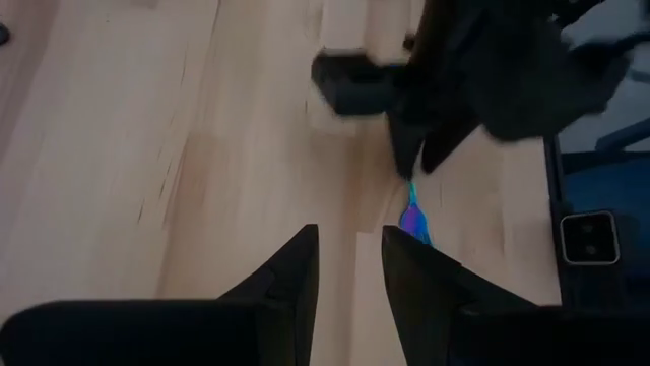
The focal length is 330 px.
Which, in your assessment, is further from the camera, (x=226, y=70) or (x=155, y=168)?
(x=226, y=70)

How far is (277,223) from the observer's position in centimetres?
24.9

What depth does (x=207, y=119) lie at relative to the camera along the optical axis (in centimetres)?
25.6

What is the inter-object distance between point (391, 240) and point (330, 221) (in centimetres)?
16.6

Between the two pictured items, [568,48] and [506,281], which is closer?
[568,48]

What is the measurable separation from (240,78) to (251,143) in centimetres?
5.8

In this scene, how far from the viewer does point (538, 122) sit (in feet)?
0.557

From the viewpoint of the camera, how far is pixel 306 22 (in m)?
0.301

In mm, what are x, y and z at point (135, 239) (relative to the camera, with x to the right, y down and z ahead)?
(-131, 36, 223)

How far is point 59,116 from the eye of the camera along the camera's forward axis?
231 mm

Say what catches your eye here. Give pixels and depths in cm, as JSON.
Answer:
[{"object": "fork", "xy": [415, 218], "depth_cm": 27.6}]

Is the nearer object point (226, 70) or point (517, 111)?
point (517, 111)

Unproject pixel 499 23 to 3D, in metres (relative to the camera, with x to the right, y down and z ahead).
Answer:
(0.089, -0.084, 0.169)

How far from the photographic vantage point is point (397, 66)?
0.677 feet

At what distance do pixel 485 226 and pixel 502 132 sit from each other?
0.141 meters

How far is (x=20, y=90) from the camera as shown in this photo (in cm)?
22.9

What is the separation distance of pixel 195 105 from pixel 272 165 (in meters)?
0.076

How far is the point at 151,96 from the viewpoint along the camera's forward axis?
25.0cm
